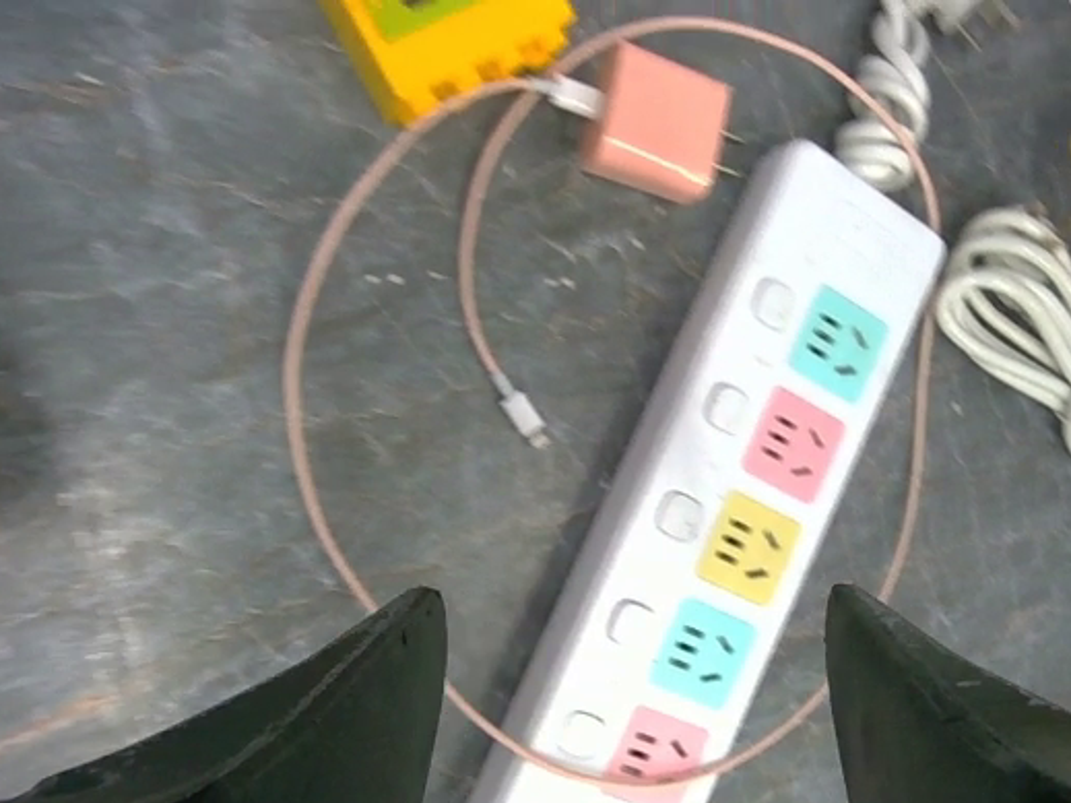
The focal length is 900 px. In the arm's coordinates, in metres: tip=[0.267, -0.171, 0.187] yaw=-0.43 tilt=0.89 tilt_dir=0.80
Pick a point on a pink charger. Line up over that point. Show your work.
Pink charger: at (655, 120)
Spot straight below the gripper: (441, 524)
Gap right in the picture ≈ 0.069 m
Gap up in the picture ≈ 0.137 m
Picture right, in the arm's axes = (cos(yaw), sin(yaw)) = (cos(-0.43), sin(-0.43)) = (0.909, -0.417)
Picture up, in the arm's axes = (-sin(yaw), cos(yaw)) = (0.417, 0.909)
Move = gap right × picture right + gap up × picture up = 0.069 × (0.909, -0.417) + 0.137 × (0.417, 0.909) = (0.120, 0.096) m
Target = tip + move = (0.267, -0.171) + (0.120, 0.096) = (0.387, -0.075) m
Length of the move = √(0.120² + 0.096²) = 0.154 m
Lined up before moving (within 0.02 m)? 0.154 ≥ 0.02, so no
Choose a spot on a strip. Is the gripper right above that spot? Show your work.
Strip: at (630, 609)
Spot straight below the gripper: (441, 524)
Gap right in the picture ≈ 0.060 m
Gap up in the picture ≈ -0.030 m
Picture right, in the arm's axes = (cos(yaw), sin(yaw)) = (cos(-0.43), sin(-0.43)) = (0.909, -0.417)
Picture up, in the arm's axes = (-sin(yaw), cos(yaw)) = (0.417, 0.909)
Move = gap right × picture right + gap up × picture up = 0.060 × (0.909, -0.417) + (-0.030) × (0.417, 0.909) = (0.042, -0.052) m
Target = tip + move = (0.267, -0.171) + (0.042, -0.052) = (0.309, -0.223) m
Length of the move = √(0.042² + (-0.052)²) = 0.067 m
Lined up (within 0.02 m)? 0.067 ≥ 0.02, so no
